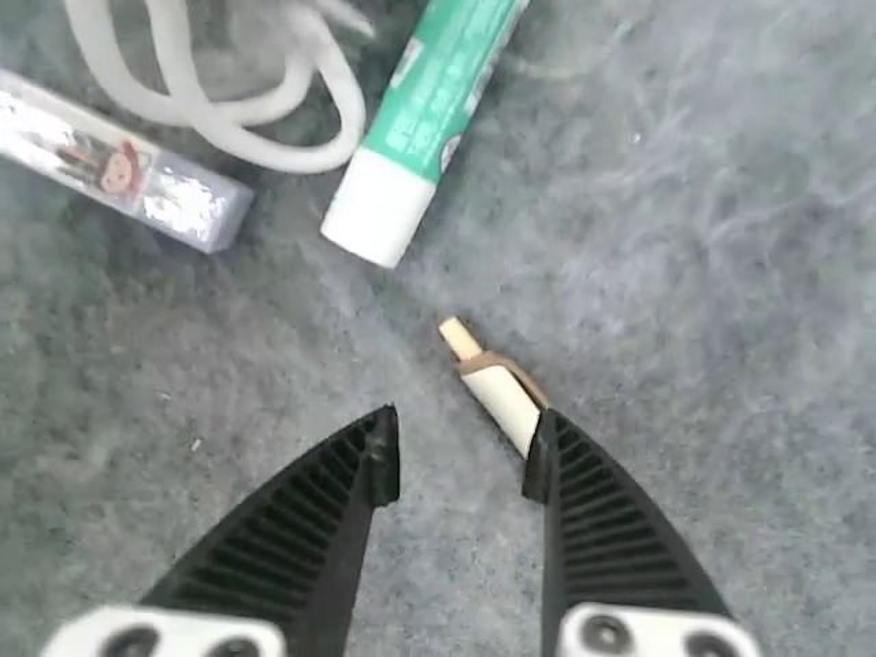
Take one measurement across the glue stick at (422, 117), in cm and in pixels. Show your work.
Actual size ≈ 1.9 cm
Edge pixels: (383, 98), (460, 136)
Size in pixels = √((460 − 383)² + (136 − 98)²) = 86 px
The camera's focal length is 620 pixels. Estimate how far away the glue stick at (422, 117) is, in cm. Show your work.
Distance from the camera = focal length × actual size / size in pixels = 620 × 1.9 / 86 = 13.7 cm
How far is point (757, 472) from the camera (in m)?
0.170
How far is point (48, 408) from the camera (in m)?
0.158
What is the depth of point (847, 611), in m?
0.177
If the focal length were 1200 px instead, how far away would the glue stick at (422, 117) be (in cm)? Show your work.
Distance from the camera = focal length × actual size / size in pixels = 1200 × 1.9 / 86 = 26.5 cm
